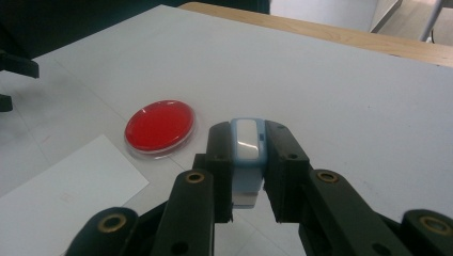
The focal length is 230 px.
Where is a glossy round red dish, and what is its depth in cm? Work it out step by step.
Position in the image: (159, 126)
Edges: (128, 142), (192, 111)
Apparent size = sqrt((192 - 128)**2 + (142 - 111)**2) = 71 px
Real size ~ 7.5 cm
Distance = focal length * real size / apparent size = 230 * 7.5 / 71 = 24.3 cm
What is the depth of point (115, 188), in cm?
21.9
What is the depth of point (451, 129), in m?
0.216
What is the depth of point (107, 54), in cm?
43.4
